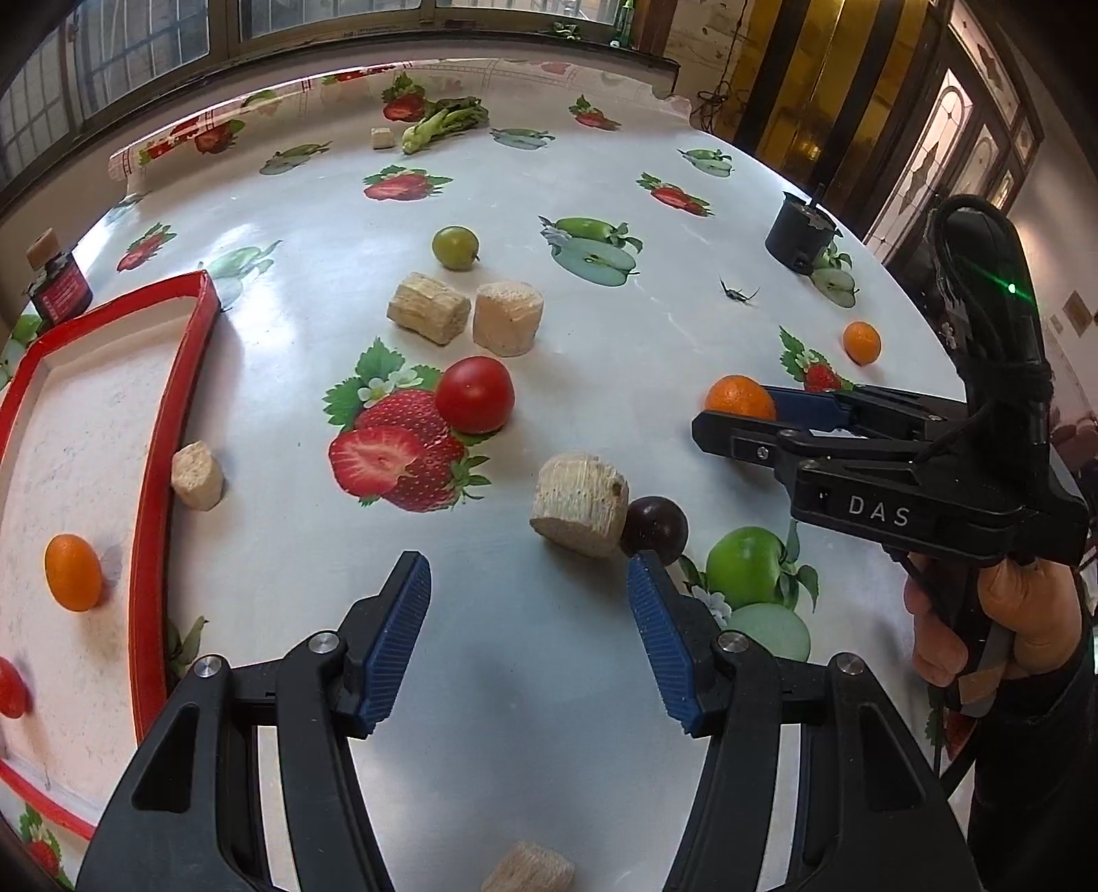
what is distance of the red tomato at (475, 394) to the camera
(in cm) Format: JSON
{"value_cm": 16.3}
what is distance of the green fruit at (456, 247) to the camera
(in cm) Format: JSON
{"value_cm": 22.1}
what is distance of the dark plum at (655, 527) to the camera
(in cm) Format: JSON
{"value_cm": 14.5}
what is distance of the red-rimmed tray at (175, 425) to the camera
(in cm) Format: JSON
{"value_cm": 14.3}
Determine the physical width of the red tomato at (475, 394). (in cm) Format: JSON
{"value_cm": 3.2}
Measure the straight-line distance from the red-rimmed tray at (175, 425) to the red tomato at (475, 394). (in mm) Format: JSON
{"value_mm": 142}
